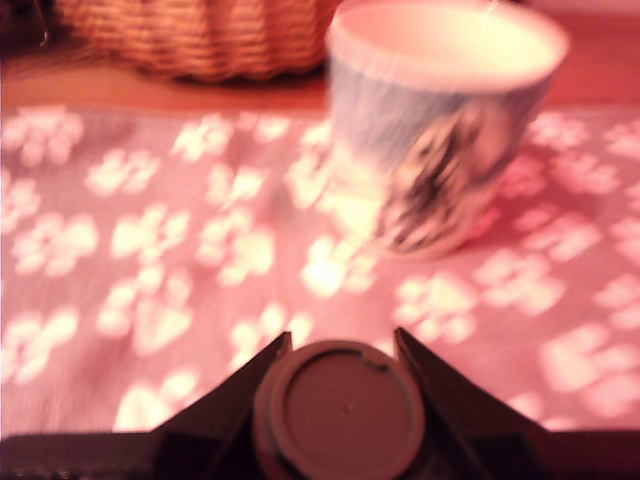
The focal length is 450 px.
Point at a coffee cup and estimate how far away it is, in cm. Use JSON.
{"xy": [439, 120], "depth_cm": 14.6}
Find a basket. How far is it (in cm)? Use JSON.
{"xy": [200, 40], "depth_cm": 26.1}
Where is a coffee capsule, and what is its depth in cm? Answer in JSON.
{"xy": [340, 411], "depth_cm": 8.3}
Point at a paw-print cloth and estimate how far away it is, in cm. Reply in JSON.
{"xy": [150, 260], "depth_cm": 19.7}
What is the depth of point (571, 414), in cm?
15.9
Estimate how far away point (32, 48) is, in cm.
33.2
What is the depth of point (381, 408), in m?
0.084
